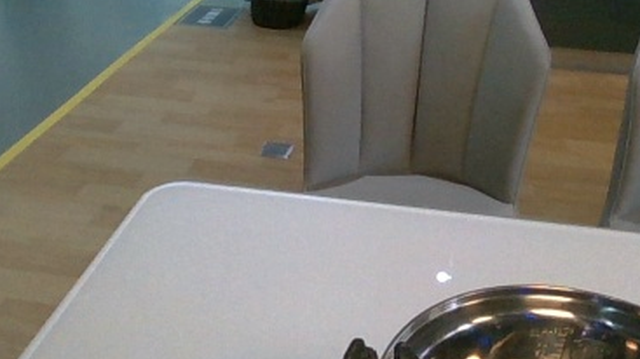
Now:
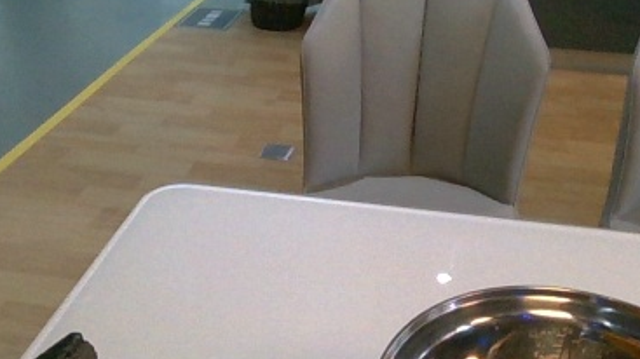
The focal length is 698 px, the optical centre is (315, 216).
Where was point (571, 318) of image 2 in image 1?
[572, 317]
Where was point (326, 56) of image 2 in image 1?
[327, 54]
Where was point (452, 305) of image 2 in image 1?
[453, 304]
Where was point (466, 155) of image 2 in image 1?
[466, 154]
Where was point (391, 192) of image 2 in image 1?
[391, 191]
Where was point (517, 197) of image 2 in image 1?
[517, 196]
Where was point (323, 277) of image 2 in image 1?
[323, 276]
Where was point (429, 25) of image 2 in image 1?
[430, 23]
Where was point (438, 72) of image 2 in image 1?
[439, 71]
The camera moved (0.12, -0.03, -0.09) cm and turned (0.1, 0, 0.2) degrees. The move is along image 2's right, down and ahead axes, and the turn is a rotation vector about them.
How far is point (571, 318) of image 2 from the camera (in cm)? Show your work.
Match in image 1: (572, 317)
Lens distortion: small
Corrected for the turn = (572, 317) rotated by (-0.1, 0, -0.2) degrees = (572, 317)
Parallax in x = 572 - 571 = 1 px, too small to triangulate
Depth ~ 45.7 cm
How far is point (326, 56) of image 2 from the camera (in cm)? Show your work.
Match in image 1: (327, 54)
Lens distortion: small
Corrected for the turn = (327, 54) rotated by (-0.1, 0, -0.2) degrees = (326, 55)
Parallax in y = 55 - 56 = -1 px, too small to triangulate
Depth ~ 136.8 cm
